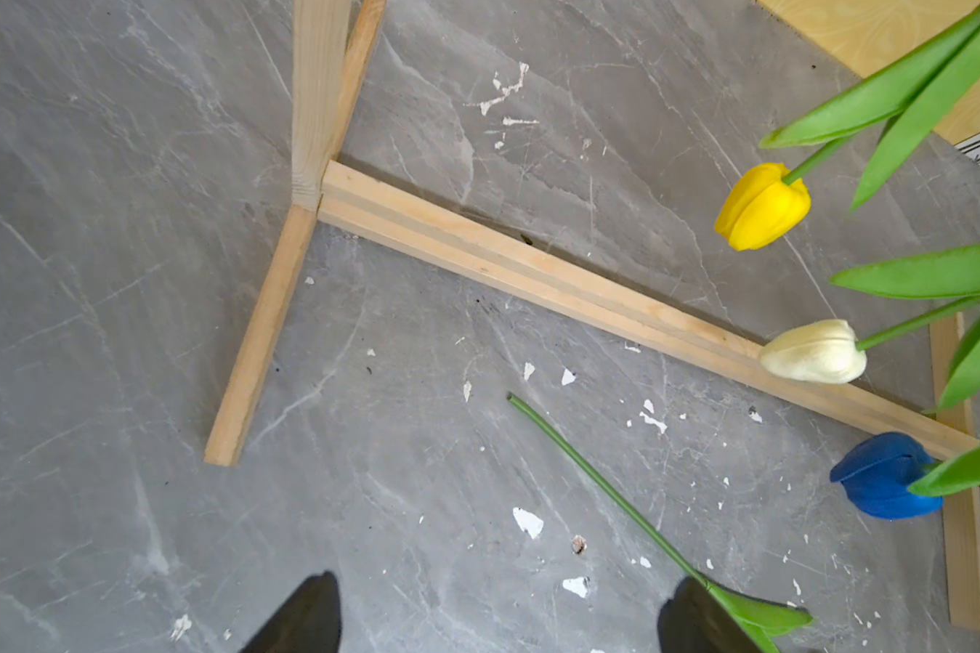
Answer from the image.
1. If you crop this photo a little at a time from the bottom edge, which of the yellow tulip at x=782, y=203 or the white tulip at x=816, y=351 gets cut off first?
The white tulip
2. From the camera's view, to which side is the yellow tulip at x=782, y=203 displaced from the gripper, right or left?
Right
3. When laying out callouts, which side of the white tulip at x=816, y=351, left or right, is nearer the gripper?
Left
